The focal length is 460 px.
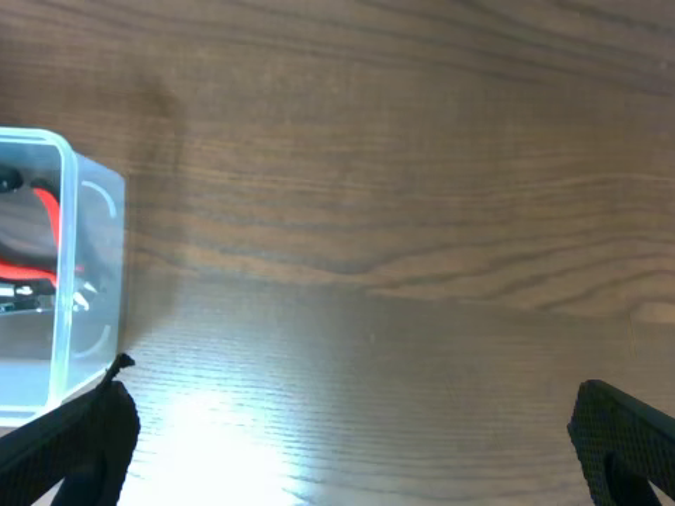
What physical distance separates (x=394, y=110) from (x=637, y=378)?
11.85 inches

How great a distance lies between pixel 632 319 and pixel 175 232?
386 millimetres

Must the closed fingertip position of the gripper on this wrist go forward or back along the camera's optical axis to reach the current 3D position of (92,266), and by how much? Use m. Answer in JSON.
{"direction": "forward", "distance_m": 0.222}

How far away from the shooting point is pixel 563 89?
14.68 inches

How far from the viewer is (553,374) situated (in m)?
0.37

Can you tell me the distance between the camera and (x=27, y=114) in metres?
0.39

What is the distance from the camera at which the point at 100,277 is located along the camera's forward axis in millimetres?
338

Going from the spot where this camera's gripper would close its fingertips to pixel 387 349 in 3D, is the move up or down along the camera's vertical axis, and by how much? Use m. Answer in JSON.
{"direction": "down", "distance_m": 0.045}

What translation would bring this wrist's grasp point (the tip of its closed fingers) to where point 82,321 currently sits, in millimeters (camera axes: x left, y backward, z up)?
(174, -215, -11)

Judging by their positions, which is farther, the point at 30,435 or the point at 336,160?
the point at 336,160

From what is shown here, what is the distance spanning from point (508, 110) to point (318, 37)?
170 mm

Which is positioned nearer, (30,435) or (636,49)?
(30,435)

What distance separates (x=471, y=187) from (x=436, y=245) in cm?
5.6

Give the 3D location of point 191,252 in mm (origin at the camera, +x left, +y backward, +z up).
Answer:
(120, -382, 1)

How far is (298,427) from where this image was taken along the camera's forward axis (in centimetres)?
37.8

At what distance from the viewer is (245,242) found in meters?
0.38

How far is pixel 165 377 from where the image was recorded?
0.38 m

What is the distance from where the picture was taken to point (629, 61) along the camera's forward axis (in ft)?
1.22

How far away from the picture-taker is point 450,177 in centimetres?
37.5

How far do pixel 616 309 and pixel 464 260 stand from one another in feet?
0.44

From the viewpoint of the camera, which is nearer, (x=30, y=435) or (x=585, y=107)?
(x=30, y=435)

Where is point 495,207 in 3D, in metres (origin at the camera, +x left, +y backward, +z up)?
(-0.131, -0.374, 0.038)

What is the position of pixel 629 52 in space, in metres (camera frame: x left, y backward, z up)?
(-0.245, -0.371, 0.168)

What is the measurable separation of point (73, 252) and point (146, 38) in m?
0.20

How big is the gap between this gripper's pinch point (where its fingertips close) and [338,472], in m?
0.32
